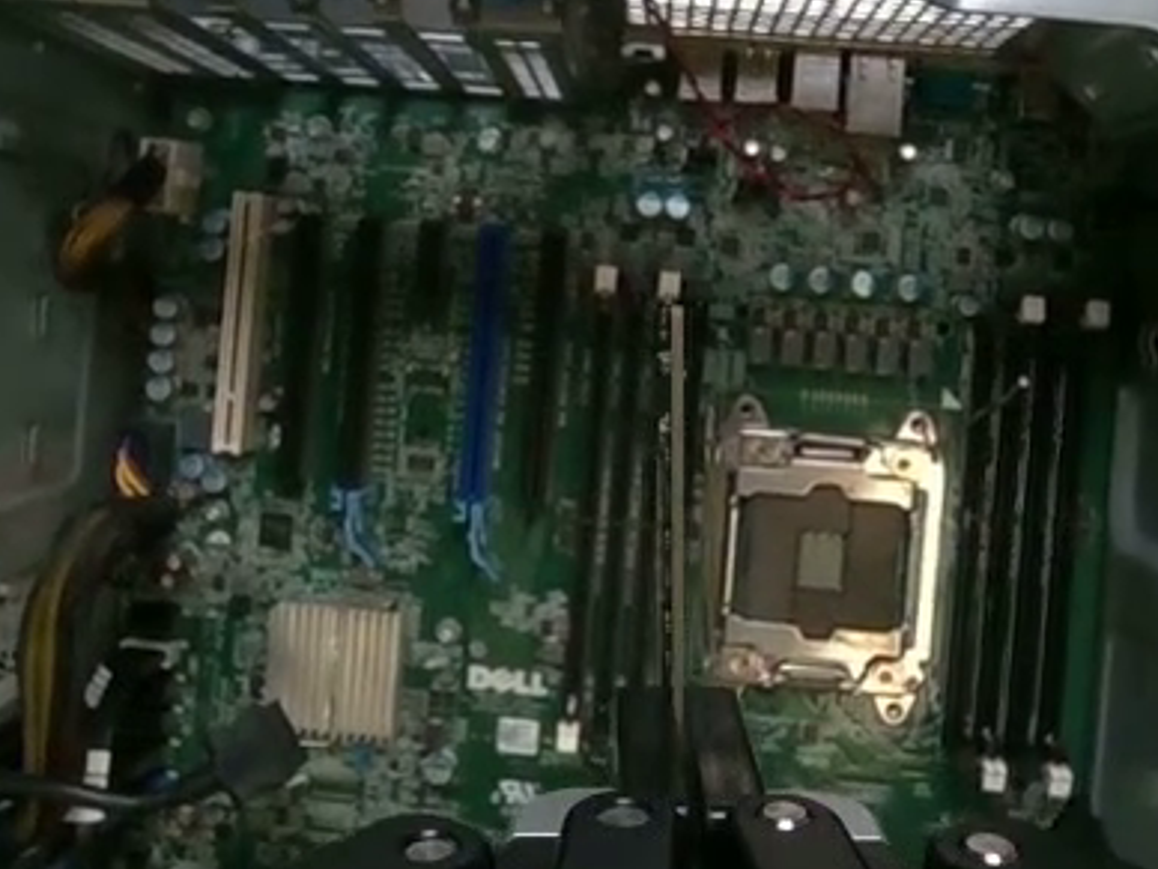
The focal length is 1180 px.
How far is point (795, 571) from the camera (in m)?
0.388
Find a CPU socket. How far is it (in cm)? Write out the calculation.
Pixel: (828, 521)
Opposite edges: (815, 689), (833, 438)
Size in the image = √((833 - 815)² + (689 - 438)²) = 252 px
Actual size ≈ 8.2 cm
Depth = focal length × actual size / size in the image = 1180 × 8.2 / 252 = 38.4 cm
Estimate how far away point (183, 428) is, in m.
0.398
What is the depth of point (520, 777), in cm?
39.2
